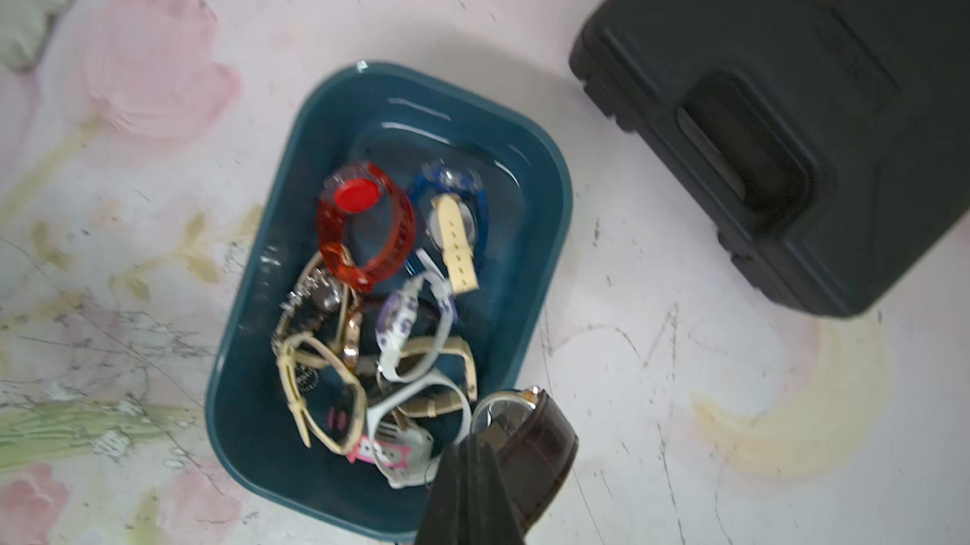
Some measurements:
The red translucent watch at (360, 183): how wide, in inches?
about 2.7 inches
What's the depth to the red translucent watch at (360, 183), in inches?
about 9.7 inches
